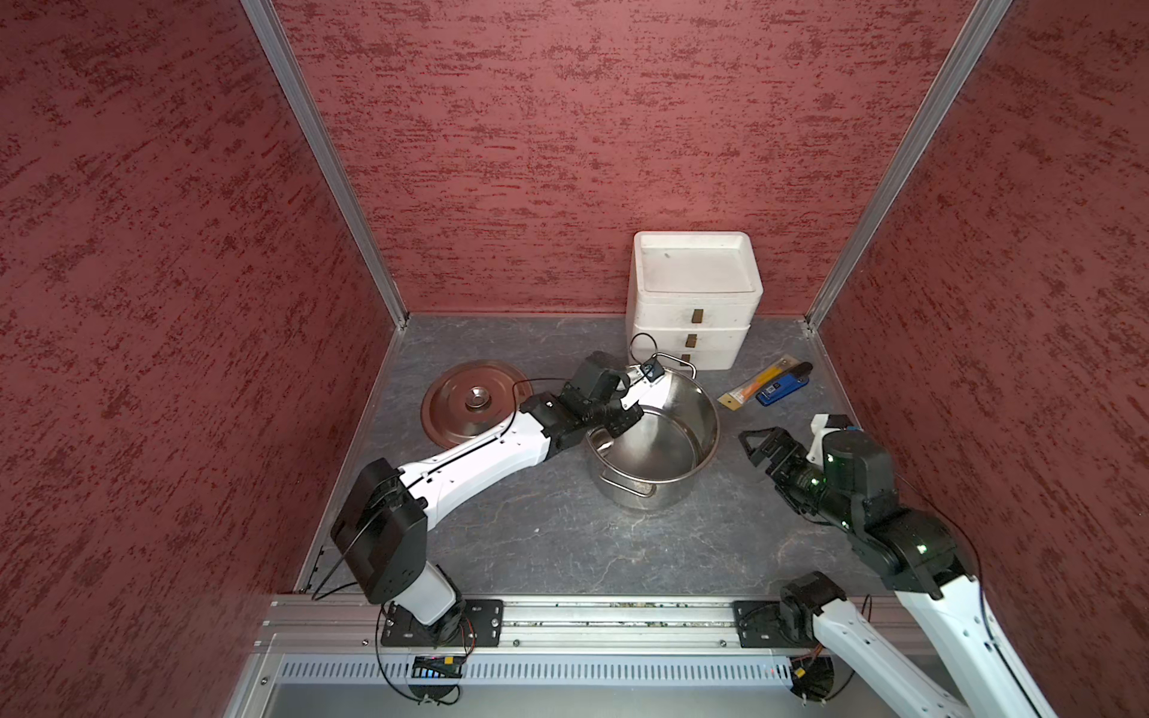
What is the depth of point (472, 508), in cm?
88.5
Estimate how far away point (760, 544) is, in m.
0.849
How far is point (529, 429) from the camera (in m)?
0.552
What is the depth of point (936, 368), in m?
0.848
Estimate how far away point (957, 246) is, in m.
0.794
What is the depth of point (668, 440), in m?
0.990
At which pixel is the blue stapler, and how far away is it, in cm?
(798, 376), 106.2 cm
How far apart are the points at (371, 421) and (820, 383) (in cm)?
111.4
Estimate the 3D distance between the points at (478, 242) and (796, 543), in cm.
97.1
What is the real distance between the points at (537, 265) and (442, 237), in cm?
24.2
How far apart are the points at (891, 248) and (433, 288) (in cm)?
113.2
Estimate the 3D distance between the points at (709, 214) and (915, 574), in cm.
80.3
